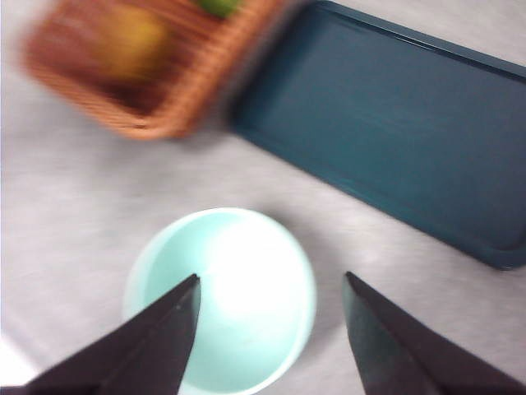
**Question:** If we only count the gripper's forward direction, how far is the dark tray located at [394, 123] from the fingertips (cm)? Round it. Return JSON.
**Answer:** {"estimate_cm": 21}

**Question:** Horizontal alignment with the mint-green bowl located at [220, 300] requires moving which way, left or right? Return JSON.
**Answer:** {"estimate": "left"}

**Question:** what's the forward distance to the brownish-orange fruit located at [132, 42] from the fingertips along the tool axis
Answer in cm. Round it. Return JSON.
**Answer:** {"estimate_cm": 25}

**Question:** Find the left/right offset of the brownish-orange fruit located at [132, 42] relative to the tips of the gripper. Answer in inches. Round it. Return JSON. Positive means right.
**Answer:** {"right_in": -5}

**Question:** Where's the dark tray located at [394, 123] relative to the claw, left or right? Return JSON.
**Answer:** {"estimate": "right"}

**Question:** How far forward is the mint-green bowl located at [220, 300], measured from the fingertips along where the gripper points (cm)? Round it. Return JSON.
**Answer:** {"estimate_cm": 14}

